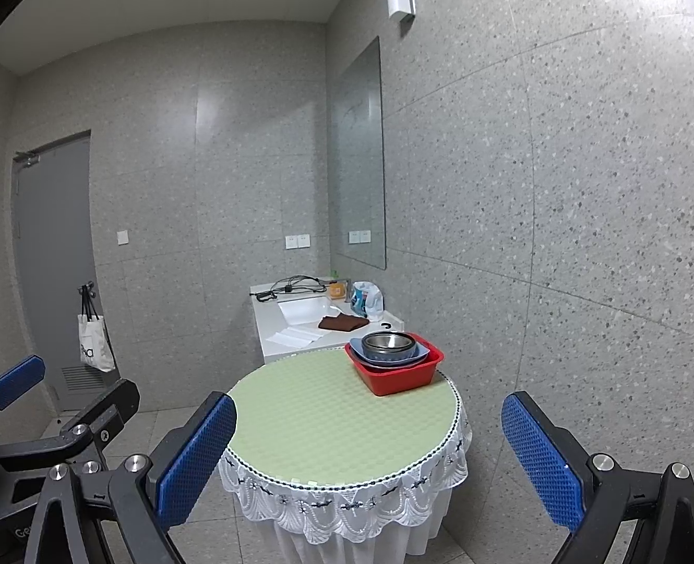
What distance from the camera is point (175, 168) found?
6.064 ft

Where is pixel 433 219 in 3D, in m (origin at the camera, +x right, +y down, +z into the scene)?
(0.294, -0.217, 1.060)

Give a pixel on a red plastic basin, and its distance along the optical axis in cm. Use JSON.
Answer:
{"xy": [399, 375], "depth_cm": 72.6}

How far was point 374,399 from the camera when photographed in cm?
73.3

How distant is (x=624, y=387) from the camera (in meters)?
0.43

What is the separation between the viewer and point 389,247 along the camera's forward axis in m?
1.41

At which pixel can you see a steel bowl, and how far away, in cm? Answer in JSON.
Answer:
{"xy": [388, 343], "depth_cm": 83.3}

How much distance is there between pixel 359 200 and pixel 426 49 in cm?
90.2

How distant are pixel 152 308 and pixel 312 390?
1741 millimetres

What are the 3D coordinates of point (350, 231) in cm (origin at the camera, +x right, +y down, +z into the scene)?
(2.1, -29.3, 187.1)

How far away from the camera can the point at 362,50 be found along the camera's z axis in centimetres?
140.1

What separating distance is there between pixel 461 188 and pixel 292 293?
57.27 inches

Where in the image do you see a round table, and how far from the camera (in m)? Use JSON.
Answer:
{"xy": [321, 422], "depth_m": 0.654}

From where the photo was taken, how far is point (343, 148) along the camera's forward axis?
1.84 meters

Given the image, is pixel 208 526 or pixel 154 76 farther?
pixel 154 76

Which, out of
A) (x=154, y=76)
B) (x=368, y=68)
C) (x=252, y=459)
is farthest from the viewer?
(x=154, y=76)

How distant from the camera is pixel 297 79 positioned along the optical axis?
1.99 metres

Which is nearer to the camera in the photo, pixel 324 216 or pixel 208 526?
pixel 208 526

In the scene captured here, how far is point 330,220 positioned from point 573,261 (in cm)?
181.3

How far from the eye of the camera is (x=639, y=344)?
40.6 centimetres
